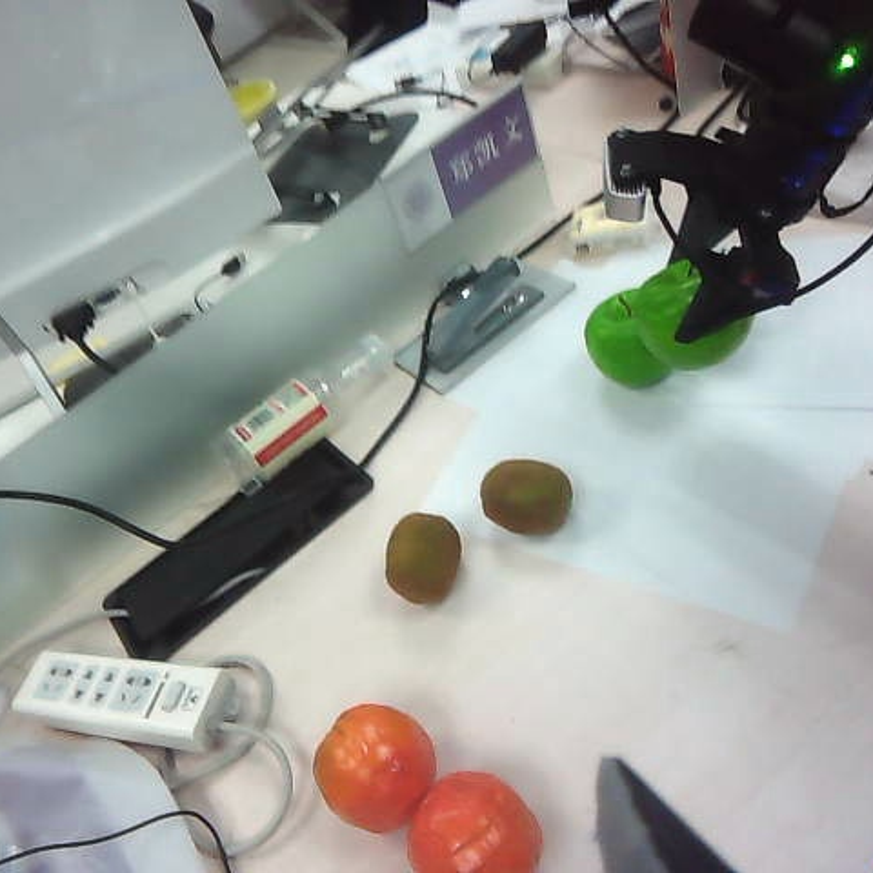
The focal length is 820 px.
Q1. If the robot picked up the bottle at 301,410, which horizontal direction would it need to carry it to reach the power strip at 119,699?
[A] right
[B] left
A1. [B] left

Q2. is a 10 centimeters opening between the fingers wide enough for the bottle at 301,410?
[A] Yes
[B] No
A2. [A] Yes

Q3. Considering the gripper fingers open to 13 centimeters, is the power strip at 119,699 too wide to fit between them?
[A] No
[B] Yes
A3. [A] No

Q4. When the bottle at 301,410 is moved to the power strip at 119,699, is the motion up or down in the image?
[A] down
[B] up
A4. [A] down

